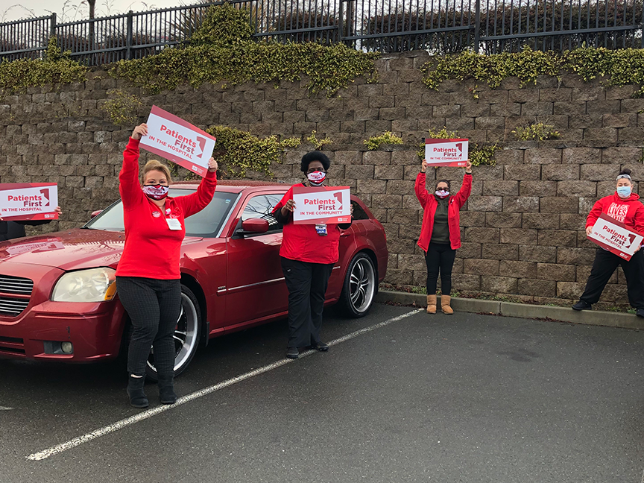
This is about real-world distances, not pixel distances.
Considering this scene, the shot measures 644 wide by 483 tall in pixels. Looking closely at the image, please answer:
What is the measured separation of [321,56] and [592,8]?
4.13 metres

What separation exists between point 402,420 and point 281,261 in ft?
7.25

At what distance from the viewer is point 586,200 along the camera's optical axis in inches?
342

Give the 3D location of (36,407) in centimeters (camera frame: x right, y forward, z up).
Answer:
(-193, 458, -113)

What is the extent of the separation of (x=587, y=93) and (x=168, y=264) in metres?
6.65

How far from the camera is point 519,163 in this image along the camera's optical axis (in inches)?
360

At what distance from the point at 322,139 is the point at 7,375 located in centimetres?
646

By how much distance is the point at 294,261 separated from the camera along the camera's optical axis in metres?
6.01

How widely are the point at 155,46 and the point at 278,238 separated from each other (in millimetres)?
7437

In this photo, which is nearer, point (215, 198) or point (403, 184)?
point (215, 198)

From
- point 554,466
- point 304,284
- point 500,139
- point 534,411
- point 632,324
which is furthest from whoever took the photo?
point 500,139

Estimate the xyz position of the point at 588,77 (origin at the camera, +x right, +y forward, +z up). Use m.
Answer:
(3.60, 8.75, 2.21)

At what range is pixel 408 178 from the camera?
390 inches

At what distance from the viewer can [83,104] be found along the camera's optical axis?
1299cm

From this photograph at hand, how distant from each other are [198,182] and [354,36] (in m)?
5.21

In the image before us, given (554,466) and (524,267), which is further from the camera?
(524,267)

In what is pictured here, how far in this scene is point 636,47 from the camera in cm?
867

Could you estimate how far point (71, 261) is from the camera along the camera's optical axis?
4.89m

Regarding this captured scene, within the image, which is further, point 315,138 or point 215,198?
point 315,138

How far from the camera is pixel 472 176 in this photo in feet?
31.1

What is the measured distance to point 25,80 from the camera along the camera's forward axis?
13.8m

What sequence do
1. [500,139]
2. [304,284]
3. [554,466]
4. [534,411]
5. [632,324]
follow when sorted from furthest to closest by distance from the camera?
[500,139] → [632,324] → [304,284] → [534,411] → [554,466]

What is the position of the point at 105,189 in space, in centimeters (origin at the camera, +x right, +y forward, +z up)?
(-402, 1251, 96)
